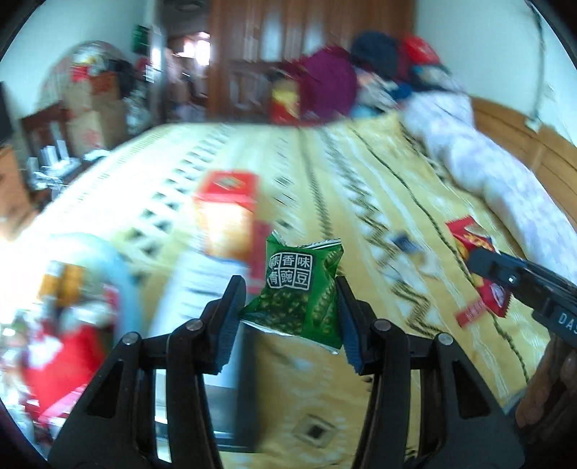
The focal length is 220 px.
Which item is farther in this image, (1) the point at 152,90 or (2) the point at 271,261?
(1) the point at 152,90

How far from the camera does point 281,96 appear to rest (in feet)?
4.763

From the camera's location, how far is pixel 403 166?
2.632ft

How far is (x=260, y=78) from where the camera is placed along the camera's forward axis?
157.1 cm

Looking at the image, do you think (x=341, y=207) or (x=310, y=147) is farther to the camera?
(x=310, y=147)

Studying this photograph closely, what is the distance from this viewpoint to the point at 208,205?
0.270m

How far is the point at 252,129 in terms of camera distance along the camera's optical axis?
1.064 meters

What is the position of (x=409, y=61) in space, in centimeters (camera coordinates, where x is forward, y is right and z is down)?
(110.7, 94.8, -128.1)

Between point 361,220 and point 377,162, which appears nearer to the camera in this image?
point 361,220

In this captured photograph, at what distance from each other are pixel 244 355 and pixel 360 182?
60.6 cm

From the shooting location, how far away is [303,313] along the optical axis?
9.4cm

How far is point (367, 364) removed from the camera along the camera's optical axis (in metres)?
0.061

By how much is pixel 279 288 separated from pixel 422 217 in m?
0.608

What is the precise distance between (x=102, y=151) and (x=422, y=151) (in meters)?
1.946

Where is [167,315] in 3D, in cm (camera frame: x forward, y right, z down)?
(27.9, -17.5, 12.8)

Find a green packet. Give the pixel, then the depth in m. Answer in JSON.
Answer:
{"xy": [299, 285], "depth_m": 0.098}

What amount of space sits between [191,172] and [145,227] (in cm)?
26.5

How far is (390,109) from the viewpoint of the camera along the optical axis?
1.216 metres
